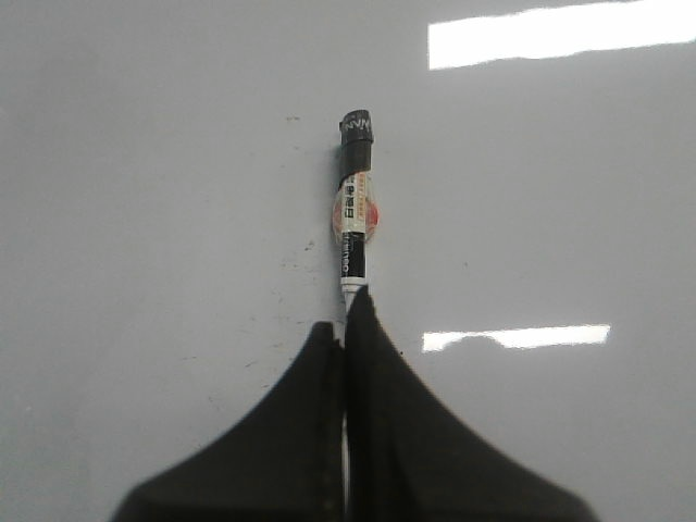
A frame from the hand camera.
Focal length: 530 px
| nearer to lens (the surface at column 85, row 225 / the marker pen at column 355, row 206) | the marker pen at column 355, row 206 |
